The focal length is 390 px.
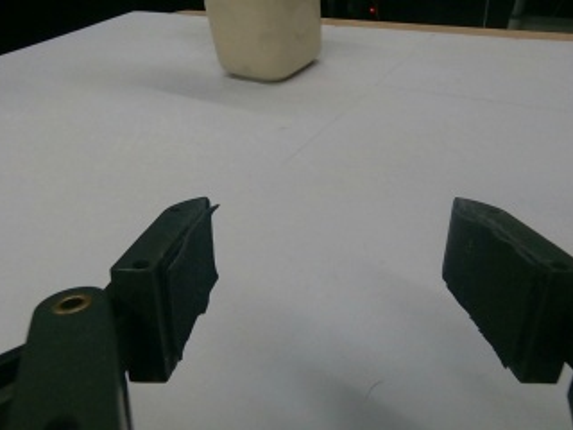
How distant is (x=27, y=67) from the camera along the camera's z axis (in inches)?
18.30

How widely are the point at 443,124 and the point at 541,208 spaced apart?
9.4cm

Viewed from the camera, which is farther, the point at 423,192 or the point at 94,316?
the point at 423,192

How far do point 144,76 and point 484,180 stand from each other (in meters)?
0.339

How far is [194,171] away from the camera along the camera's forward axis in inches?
9.66

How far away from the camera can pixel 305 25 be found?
0.334 metres

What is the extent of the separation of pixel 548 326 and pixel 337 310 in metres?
0.091

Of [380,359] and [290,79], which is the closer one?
[380,359]

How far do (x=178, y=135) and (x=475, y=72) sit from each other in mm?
243

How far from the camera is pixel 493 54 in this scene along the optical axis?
341 millimetres

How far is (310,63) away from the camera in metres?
0.373

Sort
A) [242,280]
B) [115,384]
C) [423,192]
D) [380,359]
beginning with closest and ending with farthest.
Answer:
[115,384]
[380,359]
[242,280]
[423,192]

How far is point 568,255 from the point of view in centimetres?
7.0

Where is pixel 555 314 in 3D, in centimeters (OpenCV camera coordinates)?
(4.8, 1.8, 6.8)

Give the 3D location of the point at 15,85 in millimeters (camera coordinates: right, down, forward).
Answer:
(-285, -137, 416)

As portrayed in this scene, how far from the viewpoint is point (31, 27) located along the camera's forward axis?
67.6cm

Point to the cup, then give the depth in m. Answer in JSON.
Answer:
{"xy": [264, 34], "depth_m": 0.312}

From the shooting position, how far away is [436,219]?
7.35 inches
